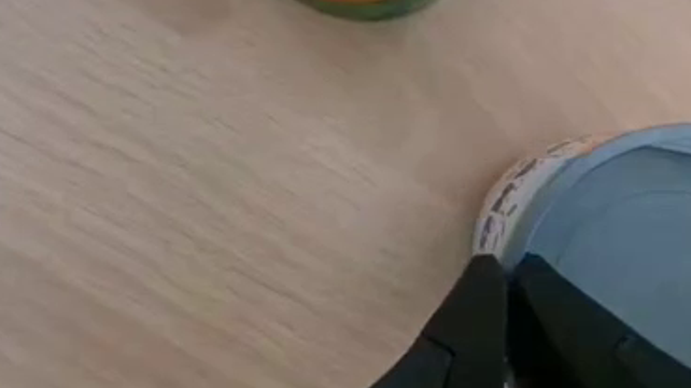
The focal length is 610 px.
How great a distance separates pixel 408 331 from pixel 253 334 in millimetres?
37

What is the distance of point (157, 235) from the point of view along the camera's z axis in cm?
14.3

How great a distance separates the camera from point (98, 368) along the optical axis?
0.14 m

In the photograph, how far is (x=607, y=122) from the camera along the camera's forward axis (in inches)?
6.46

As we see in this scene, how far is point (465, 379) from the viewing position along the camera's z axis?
0.06m

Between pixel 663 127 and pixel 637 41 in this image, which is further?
pixel 637 41

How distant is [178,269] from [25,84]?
5.0 centimetres

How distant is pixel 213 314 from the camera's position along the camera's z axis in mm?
143

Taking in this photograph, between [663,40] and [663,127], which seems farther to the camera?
[663,40]

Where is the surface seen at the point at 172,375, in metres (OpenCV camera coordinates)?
(-0.037, 0.040, 0.141)

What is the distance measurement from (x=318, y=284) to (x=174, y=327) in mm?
33

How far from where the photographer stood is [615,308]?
4.21 inches

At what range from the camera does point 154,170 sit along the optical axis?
14.4cm

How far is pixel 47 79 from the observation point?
0.14m

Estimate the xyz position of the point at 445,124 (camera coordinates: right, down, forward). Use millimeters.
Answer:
(26, -18, 156)

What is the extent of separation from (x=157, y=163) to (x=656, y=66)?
5.42 inches

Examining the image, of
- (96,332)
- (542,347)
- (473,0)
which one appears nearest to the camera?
(542,347)

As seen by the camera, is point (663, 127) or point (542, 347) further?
point (663, 127)

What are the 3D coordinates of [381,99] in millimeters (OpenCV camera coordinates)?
(10, -24, 154)

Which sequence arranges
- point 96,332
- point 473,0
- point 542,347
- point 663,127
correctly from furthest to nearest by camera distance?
1. point 473,0
2. point 96,332
3. point 663,127
4. point 542,347

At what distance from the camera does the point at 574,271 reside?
0.349 feet

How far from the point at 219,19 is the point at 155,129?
0.03m

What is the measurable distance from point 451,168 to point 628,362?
95 millimetres
